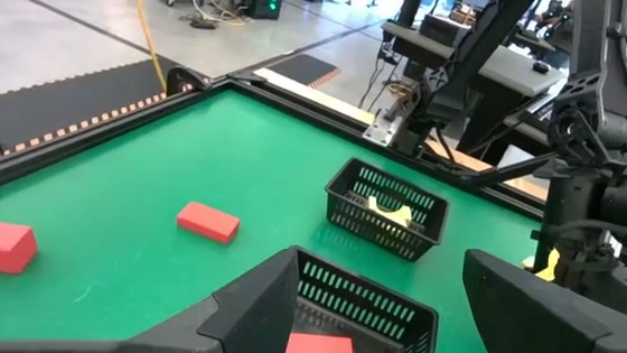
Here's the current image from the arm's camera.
- To close up the space between the gripper and the salmon-red block at pixel [321, 352], which way should the gripper move sideways?
[A] right
[B] left
- B
- To bring the salmon-red block at pixel [321, 352] to the salmon-red bar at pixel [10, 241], is the motion to the right or to the left in the image?
[A] left
[B] right
- A
- would the gripper's fingertips end up beyond the salmon-red bar after going 5 inches forward?
[A] No
[B] Yes
- A
